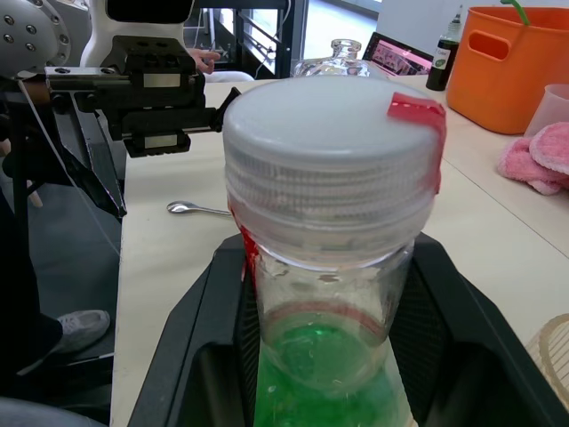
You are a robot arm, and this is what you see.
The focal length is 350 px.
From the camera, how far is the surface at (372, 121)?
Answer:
6.1cm.
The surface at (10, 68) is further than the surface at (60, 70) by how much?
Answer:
8.1cm.
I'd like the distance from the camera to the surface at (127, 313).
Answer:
24.1cm.
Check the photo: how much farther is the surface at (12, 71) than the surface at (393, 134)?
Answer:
16.9cm.
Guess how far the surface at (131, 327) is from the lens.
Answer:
23.3cm.
